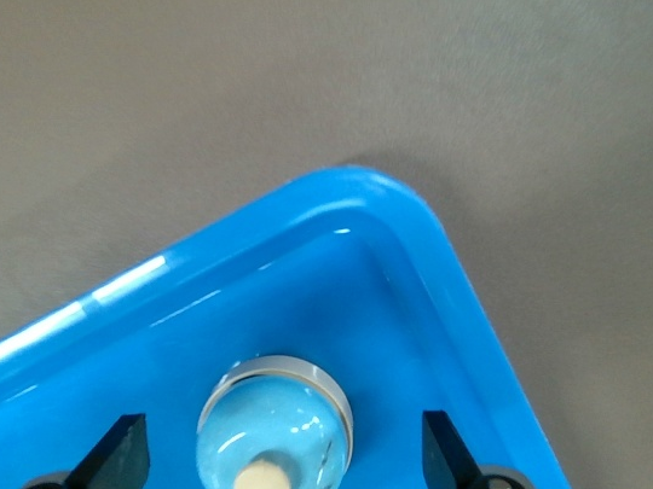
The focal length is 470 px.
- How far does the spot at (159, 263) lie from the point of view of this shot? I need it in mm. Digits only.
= 162
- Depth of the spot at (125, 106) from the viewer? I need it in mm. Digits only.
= 189
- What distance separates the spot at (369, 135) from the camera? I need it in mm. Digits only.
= 187
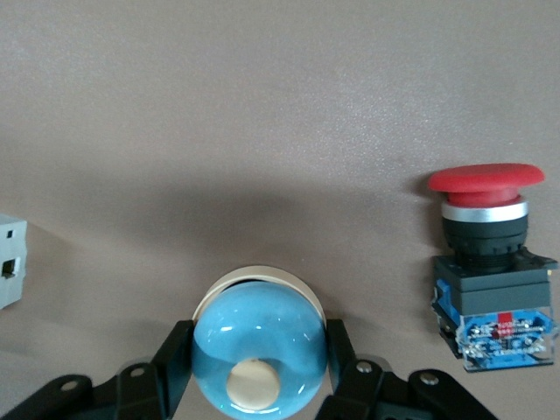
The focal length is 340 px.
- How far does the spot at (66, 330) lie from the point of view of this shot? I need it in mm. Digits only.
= 173
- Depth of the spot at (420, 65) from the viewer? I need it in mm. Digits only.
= 143
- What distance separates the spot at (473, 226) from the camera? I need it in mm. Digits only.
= 124
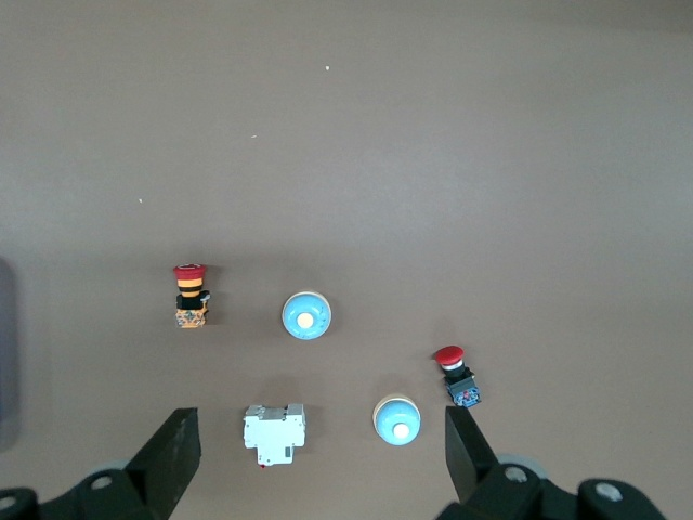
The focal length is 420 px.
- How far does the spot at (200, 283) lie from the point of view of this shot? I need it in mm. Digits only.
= 532
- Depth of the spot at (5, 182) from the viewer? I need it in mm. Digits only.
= 524
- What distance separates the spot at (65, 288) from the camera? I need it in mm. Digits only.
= 540
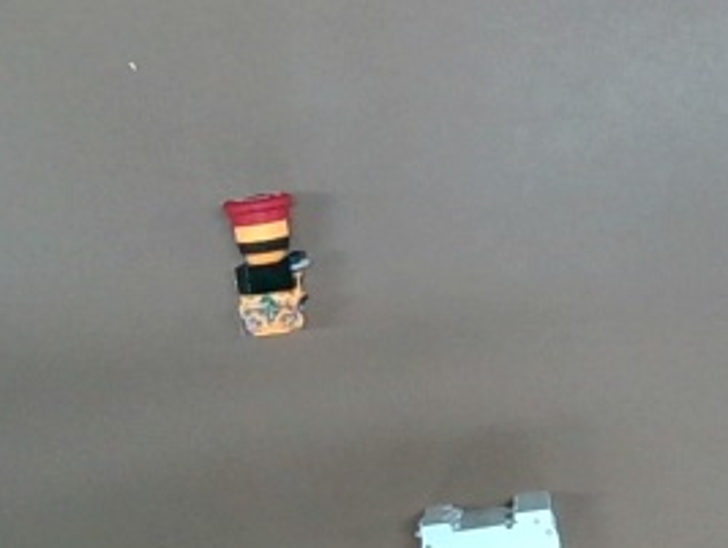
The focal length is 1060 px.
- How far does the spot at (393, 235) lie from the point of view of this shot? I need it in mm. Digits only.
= 617
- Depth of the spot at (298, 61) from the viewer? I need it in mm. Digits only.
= 615
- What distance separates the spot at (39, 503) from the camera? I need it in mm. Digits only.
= 660
